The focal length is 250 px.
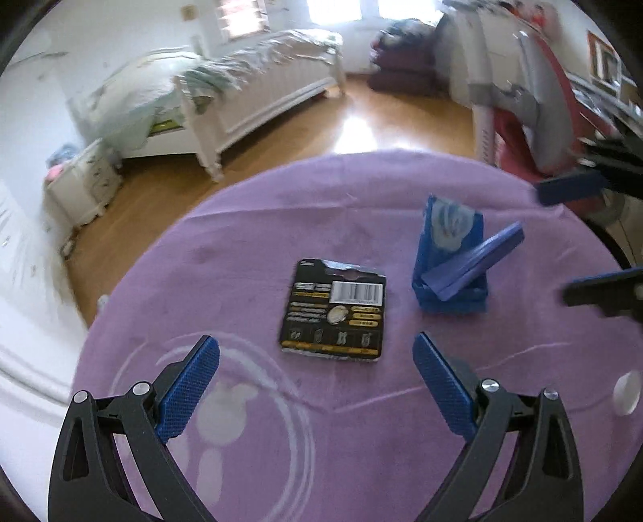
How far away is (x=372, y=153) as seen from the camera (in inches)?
8.92

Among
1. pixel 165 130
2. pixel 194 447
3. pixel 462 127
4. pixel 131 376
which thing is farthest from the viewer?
pixel 462 127

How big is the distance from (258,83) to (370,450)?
70.64 inches

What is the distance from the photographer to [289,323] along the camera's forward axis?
5.35 inches

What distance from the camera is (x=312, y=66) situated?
162.4cm

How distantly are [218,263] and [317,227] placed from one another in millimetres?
79

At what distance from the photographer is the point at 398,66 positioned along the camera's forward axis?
180.3cm

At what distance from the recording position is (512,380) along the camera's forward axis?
0.10 meters

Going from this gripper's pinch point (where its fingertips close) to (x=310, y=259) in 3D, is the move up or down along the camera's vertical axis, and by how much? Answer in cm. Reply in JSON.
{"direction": "up", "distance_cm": 4.1}

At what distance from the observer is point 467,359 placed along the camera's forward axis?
0.11 m

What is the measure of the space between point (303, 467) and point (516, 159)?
0.78 meters

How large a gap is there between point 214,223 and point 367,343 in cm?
15.7

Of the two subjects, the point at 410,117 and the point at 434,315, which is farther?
the point at 410,117

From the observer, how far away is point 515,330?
11.4 centimetres

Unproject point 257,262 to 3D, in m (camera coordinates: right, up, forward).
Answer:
(-0.041, 0.004, 0.171)

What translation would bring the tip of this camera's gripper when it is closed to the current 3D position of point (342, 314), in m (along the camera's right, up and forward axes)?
(0.015, 0.010, 0.006)

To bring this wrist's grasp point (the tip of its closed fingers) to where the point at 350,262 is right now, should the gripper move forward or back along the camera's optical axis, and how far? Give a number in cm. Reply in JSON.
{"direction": "forward", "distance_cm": 3.1}

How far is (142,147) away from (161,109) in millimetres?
563

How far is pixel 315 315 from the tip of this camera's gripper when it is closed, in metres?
0.01

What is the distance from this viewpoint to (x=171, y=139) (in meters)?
1.23

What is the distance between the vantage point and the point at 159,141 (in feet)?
4.30

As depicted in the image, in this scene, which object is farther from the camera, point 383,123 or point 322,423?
point 383,123

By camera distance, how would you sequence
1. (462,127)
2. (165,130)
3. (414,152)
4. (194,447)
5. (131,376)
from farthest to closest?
(462,127), (165,130), (414,152), (131,376), (194,447)

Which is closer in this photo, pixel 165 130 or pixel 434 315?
pixel 434 315

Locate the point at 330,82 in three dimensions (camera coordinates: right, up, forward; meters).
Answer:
(0.142, 1.863, 1.969)

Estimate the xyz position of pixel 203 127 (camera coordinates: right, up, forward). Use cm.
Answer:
(-61.7, 77.4, 110.2)

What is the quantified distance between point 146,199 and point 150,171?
0.52 meters
